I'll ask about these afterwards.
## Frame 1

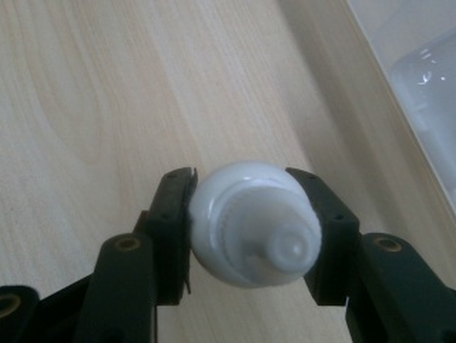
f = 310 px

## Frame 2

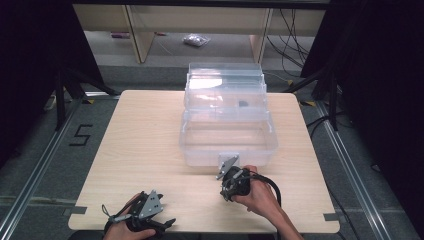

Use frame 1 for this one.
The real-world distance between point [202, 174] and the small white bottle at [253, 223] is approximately 8.0cm.
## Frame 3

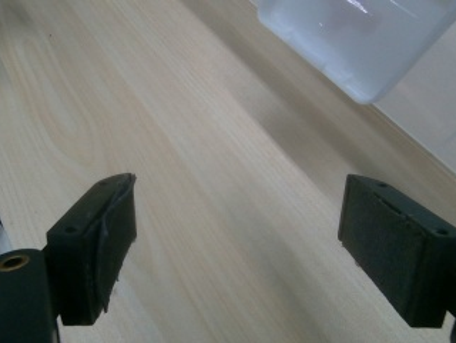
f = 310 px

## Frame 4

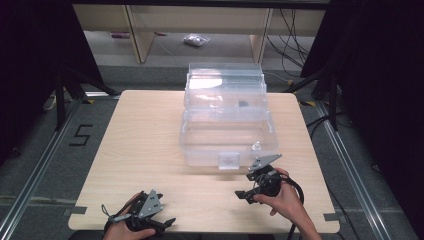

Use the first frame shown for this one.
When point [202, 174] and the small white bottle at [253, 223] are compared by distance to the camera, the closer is the small white bottle at [253, 223].
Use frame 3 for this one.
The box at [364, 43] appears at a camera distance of 12.1cm.
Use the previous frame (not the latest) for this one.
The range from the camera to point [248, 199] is 16.7cm.
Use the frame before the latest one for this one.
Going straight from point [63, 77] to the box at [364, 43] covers 19.0cm.
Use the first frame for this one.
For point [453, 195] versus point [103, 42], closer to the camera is point [453, 195].
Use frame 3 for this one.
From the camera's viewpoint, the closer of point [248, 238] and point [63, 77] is point [248, 238].
